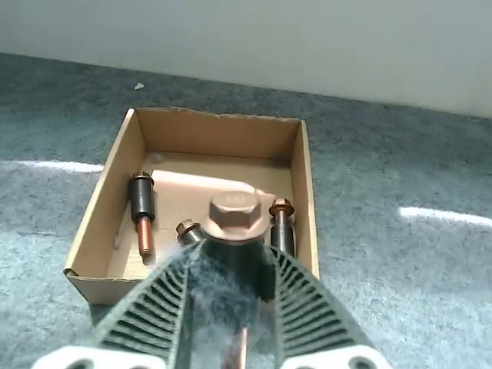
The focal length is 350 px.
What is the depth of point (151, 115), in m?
0.301
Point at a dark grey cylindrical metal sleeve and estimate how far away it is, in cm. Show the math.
Location: (141, 184)
Edge pixels: (130, 199), (153, 197)
Apparent size = √((153 − 130)² + (199 − 197)²) = 23 px
True size ≈ 1.8 cm
Distance from the camera = focal length × true size ÷ apparent size = 350 × 1.8 ÷ 23 = 27.4 cm
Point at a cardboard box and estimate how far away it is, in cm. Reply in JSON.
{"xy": [197, 154], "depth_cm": 33.4}
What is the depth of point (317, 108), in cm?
39.7
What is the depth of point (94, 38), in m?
0.401
